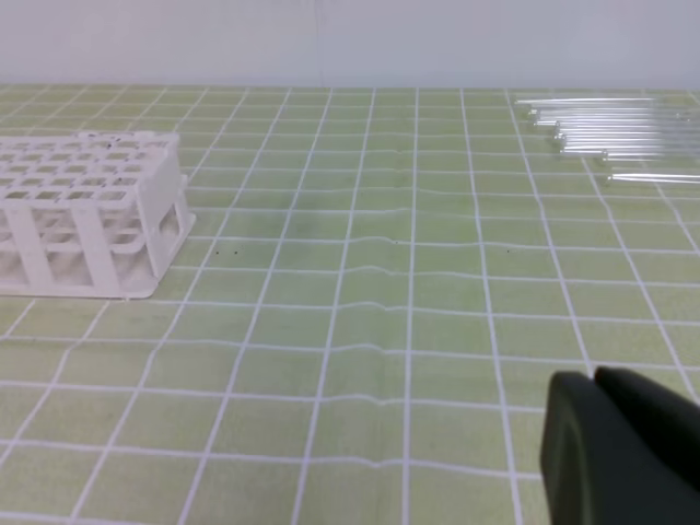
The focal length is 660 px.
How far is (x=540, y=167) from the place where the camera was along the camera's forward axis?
56.0 cm

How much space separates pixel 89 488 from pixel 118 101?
53.9 centimetres

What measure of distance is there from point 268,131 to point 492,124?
21.7 cm

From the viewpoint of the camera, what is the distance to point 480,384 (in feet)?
1.12

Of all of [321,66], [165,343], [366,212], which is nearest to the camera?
[165,343]

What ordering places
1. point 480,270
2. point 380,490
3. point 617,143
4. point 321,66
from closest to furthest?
point 380,490, point 480,270, point 617,143, point 321,66

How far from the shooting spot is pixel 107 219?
0.39m

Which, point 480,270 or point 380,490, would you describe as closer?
point 380,490

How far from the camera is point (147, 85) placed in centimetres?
77.5

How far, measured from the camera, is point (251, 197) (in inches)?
20.73

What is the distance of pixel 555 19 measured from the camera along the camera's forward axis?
699mm

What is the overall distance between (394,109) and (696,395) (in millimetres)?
441

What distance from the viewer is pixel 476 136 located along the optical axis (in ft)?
2.04

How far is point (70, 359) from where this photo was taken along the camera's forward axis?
36.8 centimetres

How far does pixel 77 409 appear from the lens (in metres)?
0.34

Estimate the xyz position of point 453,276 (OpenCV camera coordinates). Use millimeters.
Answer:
(74, -3, 425)

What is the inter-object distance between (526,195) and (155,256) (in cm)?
28.3

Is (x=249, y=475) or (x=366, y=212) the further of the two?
(x=366, y=212)

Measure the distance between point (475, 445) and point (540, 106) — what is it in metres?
0.47

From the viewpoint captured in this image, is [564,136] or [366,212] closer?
[366,212]

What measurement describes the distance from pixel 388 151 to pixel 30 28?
468 millimetres

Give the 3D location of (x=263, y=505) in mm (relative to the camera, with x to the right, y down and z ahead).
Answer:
(-32, 95, 284)

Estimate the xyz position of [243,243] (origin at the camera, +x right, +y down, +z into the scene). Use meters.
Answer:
(-0.067, -0.026, 0.467)
